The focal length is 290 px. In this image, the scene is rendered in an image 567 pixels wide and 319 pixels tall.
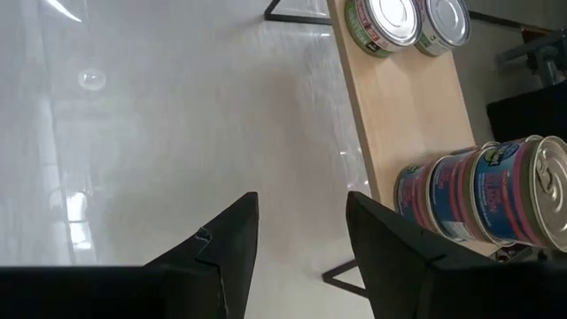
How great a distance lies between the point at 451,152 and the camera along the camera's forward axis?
360 millimetres

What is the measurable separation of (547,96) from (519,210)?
2.378 metres

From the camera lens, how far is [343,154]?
18.86 inches

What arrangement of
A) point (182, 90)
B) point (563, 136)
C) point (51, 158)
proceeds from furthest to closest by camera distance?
point (563, 136)
point (182, 90)
point (51, 158)

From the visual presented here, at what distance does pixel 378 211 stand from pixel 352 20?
0.904 ft

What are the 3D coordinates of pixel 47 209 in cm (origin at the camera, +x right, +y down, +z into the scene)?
(-23.8, 5.2, 29.0)

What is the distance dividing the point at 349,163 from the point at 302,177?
0.096 meters

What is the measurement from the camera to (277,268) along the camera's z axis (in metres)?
0.397

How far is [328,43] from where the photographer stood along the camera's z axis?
1.642 ft

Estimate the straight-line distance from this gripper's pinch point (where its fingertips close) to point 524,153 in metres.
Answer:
0.198

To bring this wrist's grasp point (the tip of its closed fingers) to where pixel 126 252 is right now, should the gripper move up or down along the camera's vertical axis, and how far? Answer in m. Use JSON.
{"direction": "down", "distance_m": 0.086}

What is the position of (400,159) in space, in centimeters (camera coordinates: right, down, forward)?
(13.1, 0.1, 32.0)

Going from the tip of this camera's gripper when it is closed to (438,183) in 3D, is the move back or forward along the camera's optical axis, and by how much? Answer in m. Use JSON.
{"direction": "forward", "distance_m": 0.151}

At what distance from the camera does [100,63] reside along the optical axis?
1.091ft

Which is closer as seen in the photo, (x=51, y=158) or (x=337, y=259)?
(x=51, y=158)

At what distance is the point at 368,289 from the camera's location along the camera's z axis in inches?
3.49

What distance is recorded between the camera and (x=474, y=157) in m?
0.247

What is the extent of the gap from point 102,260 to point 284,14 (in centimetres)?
42.5

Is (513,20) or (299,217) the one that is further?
(513,20)

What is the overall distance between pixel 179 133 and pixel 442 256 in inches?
13.63

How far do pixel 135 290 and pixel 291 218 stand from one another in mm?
391

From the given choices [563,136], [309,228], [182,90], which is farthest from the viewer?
[563,136]

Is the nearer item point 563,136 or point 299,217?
point 299,217

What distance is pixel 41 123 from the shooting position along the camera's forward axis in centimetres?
29.9

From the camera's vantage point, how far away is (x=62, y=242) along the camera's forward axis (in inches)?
11.51

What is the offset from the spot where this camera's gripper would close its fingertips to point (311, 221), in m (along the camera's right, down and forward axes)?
(0.034, 0.076, 0.323)

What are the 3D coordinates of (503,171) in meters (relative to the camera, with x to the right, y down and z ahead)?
(0.167, 0.010, 0.215)
